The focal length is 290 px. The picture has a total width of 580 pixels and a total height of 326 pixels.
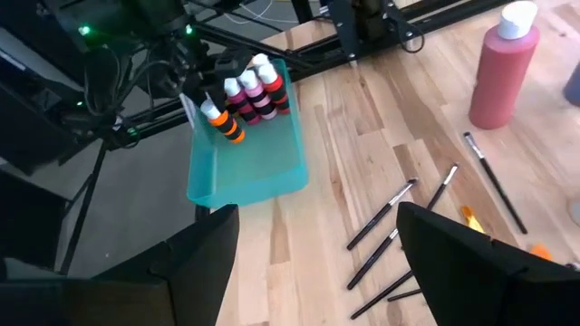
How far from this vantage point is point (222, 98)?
460 millimetres

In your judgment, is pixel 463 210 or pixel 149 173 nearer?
pixel 463 210

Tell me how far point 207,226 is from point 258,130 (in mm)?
489

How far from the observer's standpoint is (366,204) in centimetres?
41.4

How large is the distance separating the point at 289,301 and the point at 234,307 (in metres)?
0.082

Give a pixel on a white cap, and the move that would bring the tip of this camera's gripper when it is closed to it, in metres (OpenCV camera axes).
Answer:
(209, 109), offset (-0.148, -0.105, 0.352)

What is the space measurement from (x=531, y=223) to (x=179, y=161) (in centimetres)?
183.4

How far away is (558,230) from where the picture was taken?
32.2 cm

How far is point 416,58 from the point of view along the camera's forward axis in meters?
0.522

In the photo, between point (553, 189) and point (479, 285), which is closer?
point (479, 285)

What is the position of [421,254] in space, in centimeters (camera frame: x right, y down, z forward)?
(3.8, 2.8, 9.0)

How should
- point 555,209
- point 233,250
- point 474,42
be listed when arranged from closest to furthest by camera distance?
point 233,250
point 555,209
point 474,42

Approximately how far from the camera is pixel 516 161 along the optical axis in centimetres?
37.4

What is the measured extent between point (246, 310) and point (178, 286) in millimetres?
376

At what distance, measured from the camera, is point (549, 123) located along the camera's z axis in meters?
0.385

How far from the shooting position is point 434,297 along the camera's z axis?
0.278 feet

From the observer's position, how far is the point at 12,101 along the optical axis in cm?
199.2

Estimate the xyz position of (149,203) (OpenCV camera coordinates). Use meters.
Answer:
(-0.888, 0.239, 1.762)
